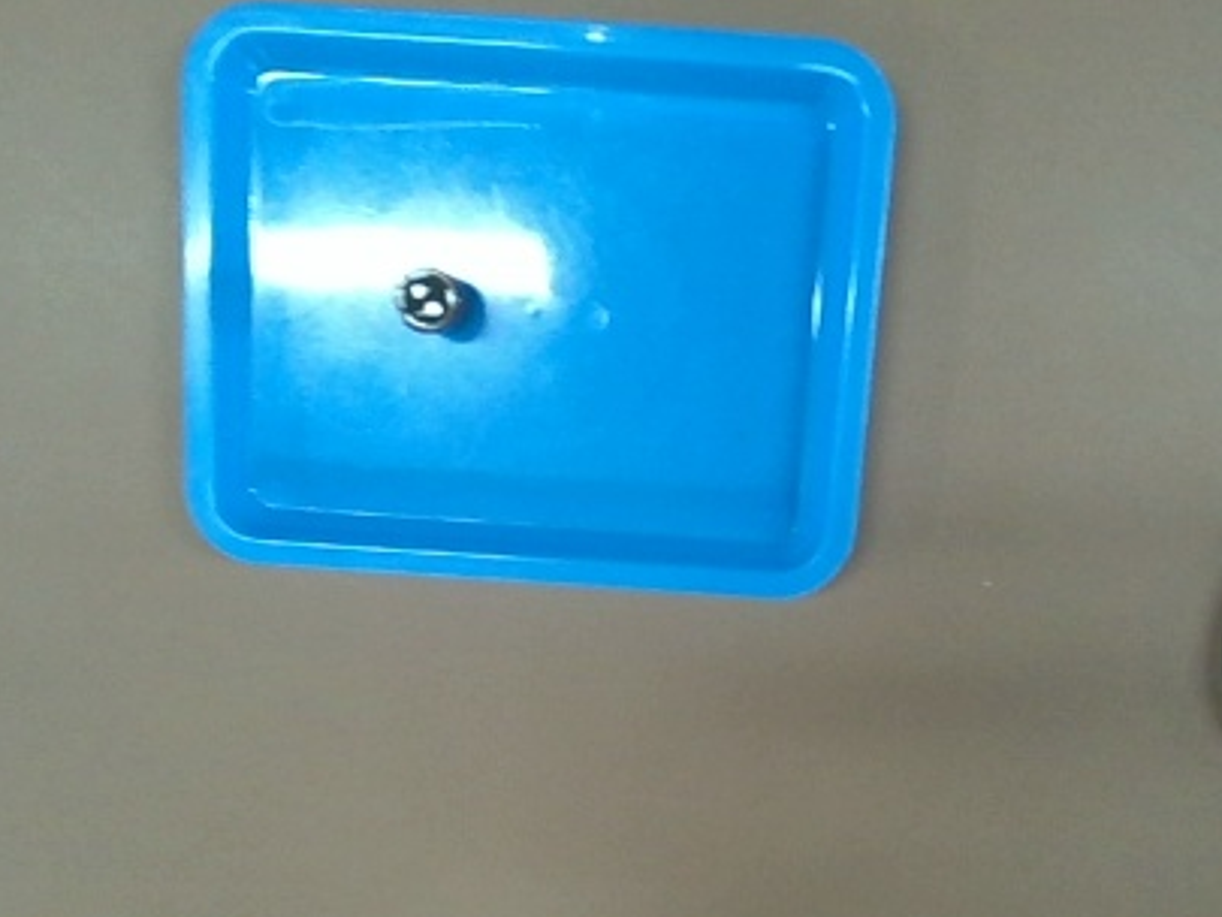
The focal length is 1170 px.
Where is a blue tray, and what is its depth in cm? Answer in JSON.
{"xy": [626, 402], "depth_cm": 59.4}
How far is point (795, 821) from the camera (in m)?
0.64
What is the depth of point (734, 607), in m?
0.62
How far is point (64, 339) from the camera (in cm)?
58.9
